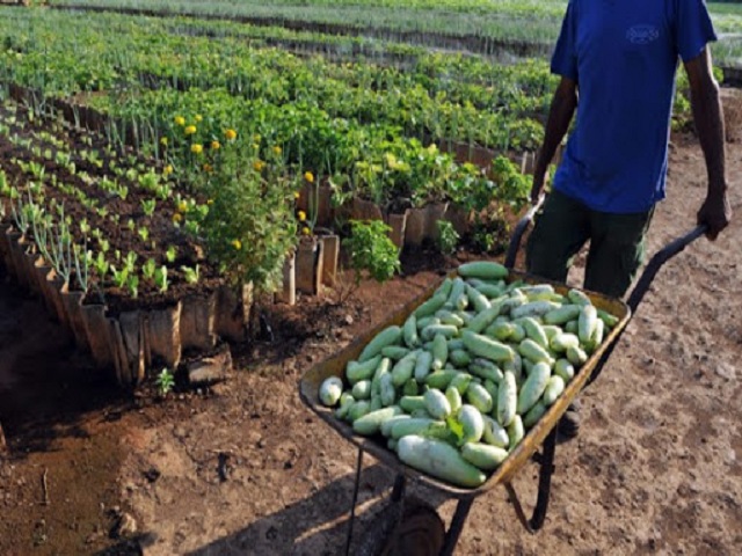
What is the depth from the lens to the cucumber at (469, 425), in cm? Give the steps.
Edge pixels: (465, 404), (478, 441)
Actual size parallel to the image plane: about 12.1 cm
Apparent size = sqrt((478 - 465)^2 + (441 - 404)^2) = 39 px
Focal length: about 650 px
Distance = focal length * actual size / apparent size = 650 * 12.1 / 39 = 201.7 cm
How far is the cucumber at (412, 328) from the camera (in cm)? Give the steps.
Edge pixels: (409, 315), (414, 348)
Actual size parallel to the image plane: about 12.6 cm
Apparent size = sqrt((414 - 409)^2 + (348 - 315)^2) = 33 px
Distance = focal length * actual size / apparent size = 650 * 12.6 / 33 = 248.2 cm
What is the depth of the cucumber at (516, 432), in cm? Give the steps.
Edge pixels: (517, 414), (509, 450)
Actual size parallel to the image plane: about 11.5 cm
Apparent size = sqrt((517 - 509)^2 + (450 - 414)^2) = 37 px
Distance = focal length * actual size / apparent size = 650 * 11.5 / 37 = 202.0 cm
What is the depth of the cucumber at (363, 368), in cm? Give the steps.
Edge pixels: (345, 373), (381, 359)
Actual size parallel to the image plane: about 13.6 cm
Apparent size = sqrt((381 - 345)^2 + (373 - 359)^2) = 39 px
Distance = focal length * actual size / apparent size = 650 * 13.6 / 39 = 226.7 cm
